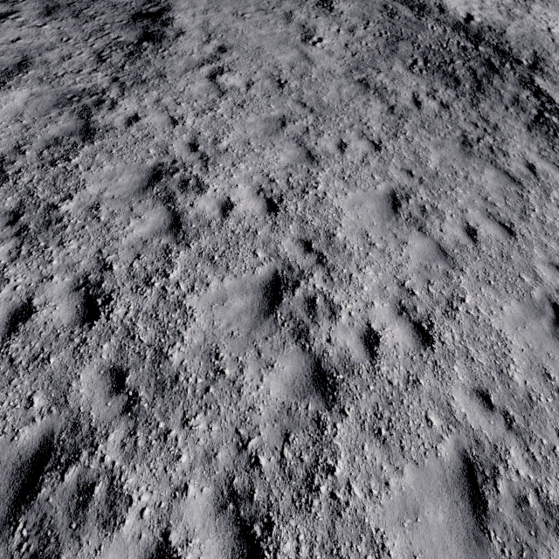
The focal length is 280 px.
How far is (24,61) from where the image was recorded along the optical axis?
8.52m

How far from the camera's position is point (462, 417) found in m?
4.41

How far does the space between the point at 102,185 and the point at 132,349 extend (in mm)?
4004

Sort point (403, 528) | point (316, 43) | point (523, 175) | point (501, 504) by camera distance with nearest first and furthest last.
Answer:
point (403, 528), point (501, 504), point (523, 175), point (316, 43)

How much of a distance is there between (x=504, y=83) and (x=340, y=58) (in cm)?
661

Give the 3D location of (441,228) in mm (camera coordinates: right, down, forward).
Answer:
(3874, -1222, 6684)

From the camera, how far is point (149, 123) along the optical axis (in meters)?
7.61

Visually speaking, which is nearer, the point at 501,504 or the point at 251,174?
the point at 501,504

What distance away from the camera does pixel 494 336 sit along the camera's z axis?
207 inches

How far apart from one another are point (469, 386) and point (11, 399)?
6.96m

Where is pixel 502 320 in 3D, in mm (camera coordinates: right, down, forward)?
(4376, 796, 5480)

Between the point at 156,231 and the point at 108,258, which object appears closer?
the point at 108,258

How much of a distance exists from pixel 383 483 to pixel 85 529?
3756mm

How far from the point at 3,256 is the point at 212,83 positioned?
303 inches

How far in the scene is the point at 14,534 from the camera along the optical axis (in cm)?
319

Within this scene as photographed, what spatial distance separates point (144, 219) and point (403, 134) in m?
7.97

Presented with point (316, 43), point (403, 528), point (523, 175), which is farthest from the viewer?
point (316, 43)

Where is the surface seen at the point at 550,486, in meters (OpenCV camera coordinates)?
(3.92, 2.99, 4.04)

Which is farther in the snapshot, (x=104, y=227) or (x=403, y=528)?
(x=104, y=227)

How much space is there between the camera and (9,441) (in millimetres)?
3635

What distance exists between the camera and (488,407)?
179 inches

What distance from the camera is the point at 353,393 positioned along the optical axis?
4430 millimetres

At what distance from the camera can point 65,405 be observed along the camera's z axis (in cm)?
392
